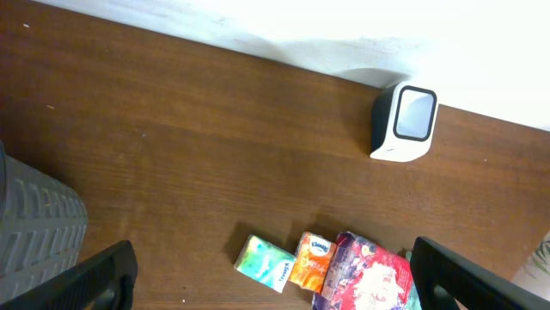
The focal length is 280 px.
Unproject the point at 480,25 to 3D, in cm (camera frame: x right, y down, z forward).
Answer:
(26.9, -17.1, 36.3)

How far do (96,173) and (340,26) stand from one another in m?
0.40

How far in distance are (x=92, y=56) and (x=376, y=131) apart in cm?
47.3

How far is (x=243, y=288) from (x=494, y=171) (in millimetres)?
561

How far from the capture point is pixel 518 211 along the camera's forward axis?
57.8 cm

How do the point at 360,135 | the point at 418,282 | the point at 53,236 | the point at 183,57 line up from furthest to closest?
the point at 360,135
the point at 183,57
the point at 53,236
the point at 418,282

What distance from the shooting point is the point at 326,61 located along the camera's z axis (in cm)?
48.3

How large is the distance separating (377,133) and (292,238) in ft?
0.76

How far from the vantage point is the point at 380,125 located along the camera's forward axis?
483mm

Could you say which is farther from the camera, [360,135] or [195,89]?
[360,135]

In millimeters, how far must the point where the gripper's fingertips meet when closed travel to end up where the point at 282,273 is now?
330

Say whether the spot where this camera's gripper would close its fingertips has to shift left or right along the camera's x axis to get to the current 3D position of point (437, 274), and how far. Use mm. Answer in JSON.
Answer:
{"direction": "right", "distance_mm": 47}

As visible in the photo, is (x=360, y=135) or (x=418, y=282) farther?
(x=360, y=135)

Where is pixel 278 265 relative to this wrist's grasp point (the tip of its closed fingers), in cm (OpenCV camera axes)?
(0.5, 12.2, 30.1)

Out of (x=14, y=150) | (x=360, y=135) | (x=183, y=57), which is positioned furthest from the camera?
(x=360, y=135)

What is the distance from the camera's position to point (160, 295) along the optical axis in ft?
1.24

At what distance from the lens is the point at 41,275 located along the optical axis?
0.24 metres

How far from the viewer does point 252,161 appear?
449 millimetres

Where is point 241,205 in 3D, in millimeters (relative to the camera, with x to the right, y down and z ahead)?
(-53, 76, 430)

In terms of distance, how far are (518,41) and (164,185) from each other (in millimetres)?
540

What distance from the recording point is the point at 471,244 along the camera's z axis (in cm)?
53.0

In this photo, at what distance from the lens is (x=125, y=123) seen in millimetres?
409

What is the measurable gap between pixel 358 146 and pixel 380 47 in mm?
169

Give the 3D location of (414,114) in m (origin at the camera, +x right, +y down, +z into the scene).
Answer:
(0.227, -0.068, 0.456)

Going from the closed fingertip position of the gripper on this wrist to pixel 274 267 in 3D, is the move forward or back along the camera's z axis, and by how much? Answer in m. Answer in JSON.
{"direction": "forward", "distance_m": 0.299}

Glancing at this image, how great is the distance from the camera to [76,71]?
40.4cm

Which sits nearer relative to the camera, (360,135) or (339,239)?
(339,239)
